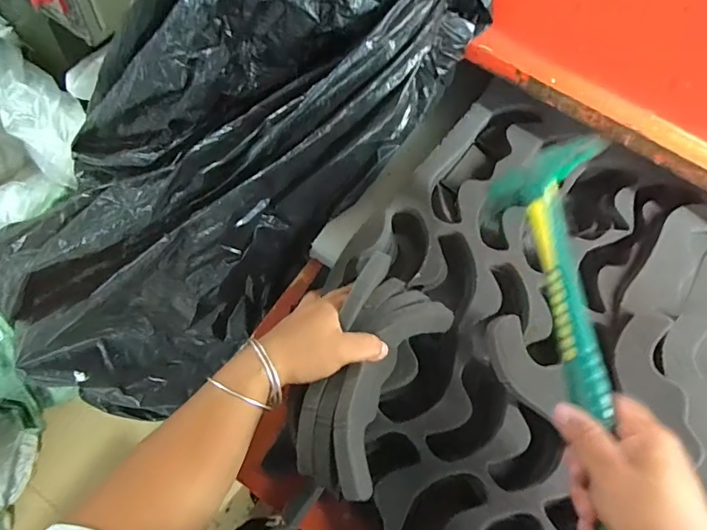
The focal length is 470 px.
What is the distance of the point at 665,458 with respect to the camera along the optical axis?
0.32 meters

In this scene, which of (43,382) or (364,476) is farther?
(43,382)

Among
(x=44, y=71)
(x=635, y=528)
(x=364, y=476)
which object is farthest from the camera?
(x=44, y=71)

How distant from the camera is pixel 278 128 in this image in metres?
0.46

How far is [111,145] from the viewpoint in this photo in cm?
73.1

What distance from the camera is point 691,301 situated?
1.672ft

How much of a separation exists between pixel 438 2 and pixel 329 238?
0.27 meters

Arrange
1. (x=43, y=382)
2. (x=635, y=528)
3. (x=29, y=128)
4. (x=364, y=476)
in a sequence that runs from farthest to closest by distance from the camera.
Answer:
(x=29, y=128), (x=43, y=382), (x=364, y=476), (x=635, y=528)

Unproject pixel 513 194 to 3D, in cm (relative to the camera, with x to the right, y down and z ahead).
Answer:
(14.3, -6.3, 43.4)

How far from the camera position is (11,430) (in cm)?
108.0

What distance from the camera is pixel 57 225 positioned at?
53.9 cm

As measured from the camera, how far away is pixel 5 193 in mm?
950

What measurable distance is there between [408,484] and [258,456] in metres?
0.14

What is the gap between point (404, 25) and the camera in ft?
1.46

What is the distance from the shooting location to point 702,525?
298 mm

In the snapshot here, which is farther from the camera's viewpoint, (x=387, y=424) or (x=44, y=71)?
(x=44, y=71)

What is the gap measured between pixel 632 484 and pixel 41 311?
2.211 ft

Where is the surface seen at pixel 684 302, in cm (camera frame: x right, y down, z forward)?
(33.9, 3.9, 50.7)

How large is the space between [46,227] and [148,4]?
287 millimetres

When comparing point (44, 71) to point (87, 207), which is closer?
point (87, 207)

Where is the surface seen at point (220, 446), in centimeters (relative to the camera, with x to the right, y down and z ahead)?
(-10.9, 14.9, 37.8)

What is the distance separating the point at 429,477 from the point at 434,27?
41.7 centimetres

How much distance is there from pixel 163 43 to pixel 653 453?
58.0 centimetres
